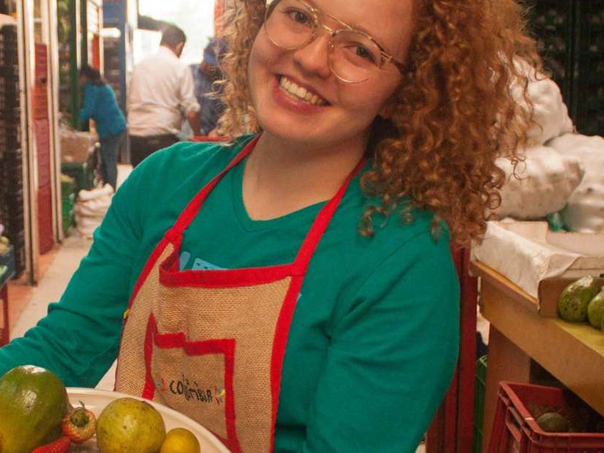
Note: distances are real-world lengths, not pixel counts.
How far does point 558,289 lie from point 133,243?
1558mm

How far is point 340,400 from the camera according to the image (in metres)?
1.36

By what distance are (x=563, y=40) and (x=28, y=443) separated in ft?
31.3

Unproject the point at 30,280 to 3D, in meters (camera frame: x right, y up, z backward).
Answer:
(-2.18, -0.44, -7.84)

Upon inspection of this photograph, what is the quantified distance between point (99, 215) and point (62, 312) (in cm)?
872

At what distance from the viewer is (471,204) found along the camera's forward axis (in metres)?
1.58

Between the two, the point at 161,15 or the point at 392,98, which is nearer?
the point at 392,98

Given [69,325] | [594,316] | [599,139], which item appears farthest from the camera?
[599,139]

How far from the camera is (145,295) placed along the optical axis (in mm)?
1586

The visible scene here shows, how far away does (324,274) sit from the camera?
4.79ft

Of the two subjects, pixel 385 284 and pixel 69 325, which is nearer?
pixel 385 284

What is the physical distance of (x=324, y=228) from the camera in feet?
4.90

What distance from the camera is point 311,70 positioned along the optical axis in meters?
1.43

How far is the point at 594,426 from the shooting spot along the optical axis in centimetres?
287

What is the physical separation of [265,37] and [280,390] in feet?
1.71

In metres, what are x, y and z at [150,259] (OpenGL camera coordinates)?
(-0.25, -0.05, -1.61)

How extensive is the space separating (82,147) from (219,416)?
9.56m

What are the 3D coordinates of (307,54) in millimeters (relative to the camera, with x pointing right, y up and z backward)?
(7, 244, -1425)

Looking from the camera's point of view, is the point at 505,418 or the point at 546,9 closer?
the point at 505,418

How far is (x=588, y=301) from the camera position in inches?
111

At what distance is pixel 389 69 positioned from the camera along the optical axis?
1484 mm

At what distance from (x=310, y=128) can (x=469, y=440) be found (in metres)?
2.45

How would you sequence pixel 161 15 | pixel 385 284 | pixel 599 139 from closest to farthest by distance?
pixel 385 284, pixel 599 139, pixel 161 15
